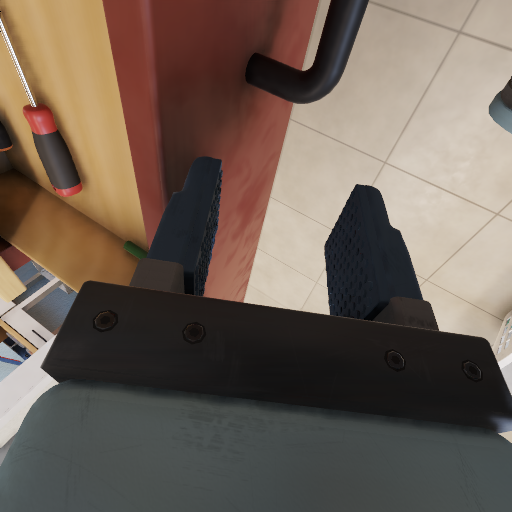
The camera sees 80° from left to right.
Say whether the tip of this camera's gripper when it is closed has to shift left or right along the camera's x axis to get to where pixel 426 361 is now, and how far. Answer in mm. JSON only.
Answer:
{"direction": "right", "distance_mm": 27}

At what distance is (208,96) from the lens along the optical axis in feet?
0.37

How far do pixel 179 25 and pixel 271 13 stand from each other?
0.180ft

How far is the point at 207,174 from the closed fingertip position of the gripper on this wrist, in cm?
3.7

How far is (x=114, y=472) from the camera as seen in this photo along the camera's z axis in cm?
4.6

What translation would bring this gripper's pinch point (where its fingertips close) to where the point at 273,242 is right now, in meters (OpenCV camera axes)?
(0.071, -0.042, 1.280)

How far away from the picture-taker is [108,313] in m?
0.06

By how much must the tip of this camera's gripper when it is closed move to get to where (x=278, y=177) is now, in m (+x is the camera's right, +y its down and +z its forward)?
(0.075, -0.277, 1.028)

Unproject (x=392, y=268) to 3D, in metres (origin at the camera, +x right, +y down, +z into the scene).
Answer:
(0.040, 0.004, 0.091)

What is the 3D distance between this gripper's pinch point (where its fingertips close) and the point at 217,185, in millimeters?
32

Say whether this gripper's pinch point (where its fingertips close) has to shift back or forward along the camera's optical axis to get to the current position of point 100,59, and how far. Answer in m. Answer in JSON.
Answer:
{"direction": "forward", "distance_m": 0.109}

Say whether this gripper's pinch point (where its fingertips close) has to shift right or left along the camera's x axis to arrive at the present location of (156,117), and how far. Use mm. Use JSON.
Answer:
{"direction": "left", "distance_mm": 42}

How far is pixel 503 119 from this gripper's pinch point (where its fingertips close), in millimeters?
347

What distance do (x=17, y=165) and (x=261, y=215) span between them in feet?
1.44

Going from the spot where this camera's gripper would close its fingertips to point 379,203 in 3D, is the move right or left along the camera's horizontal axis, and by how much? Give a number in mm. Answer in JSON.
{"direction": "right", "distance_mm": 34}

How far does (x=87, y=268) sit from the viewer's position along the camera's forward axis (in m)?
0.40

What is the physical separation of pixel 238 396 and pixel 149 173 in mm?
91

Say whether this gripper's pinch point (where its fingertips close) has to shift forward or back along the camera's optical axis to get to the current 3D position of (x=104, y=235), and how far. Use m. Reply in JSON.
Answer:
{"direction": "forward", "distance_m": 0.304}

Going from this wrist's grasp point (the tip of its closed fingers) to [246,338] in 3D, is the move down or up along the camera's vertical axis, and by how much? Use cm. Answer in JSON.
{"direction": "down", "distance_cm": 3.8}

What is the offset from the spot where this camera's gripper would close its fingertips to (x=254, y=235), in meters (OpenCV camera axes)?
(-0.011, 0.002, 0.140)
